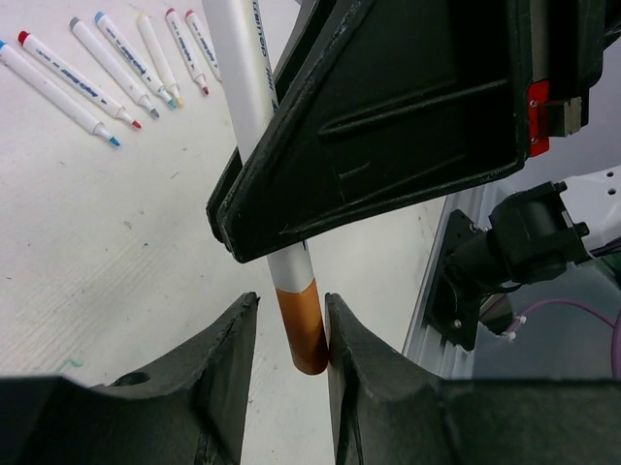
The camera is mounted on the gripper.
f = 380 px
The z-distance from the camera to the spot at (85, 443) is 3.6 centimeters.
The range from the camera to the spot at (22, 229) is 24.7 centimeters.
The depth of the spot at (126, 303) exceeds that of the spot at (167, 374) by 18.9 centimeters.
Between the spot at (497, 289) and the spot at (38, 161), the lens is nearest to the spot at (38, 161).
